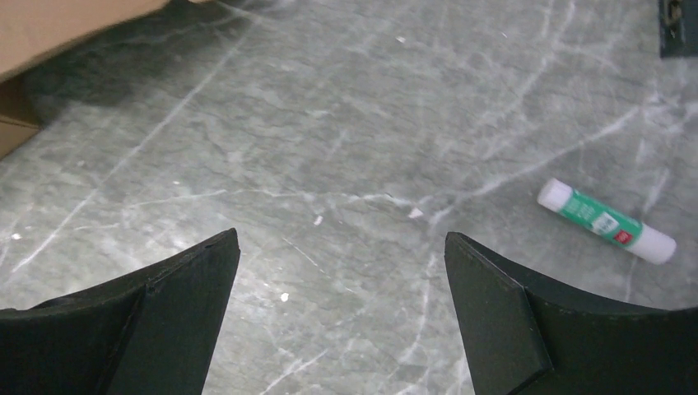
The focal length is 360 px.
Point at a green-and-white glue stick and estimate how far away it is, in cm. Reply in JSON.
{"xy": [619, 228], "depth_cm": 22.5}
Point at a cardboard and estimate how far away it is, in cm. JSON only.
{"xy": [44, 25], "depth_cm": 27.5}
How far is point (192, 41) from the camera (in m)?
0.306
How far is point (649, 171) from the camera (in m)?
0.241
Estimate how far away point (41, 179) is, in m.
0.326
